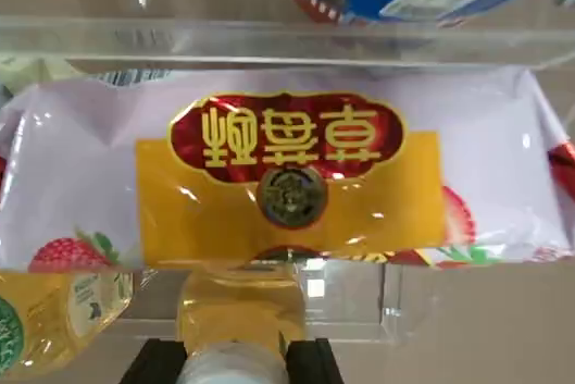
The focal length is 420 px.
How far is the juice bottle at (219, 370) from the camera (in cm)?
12.1
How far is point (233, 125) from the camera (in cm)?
11.2
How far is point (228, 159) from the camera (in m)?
0.11
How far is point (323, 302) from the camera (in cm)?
30.0
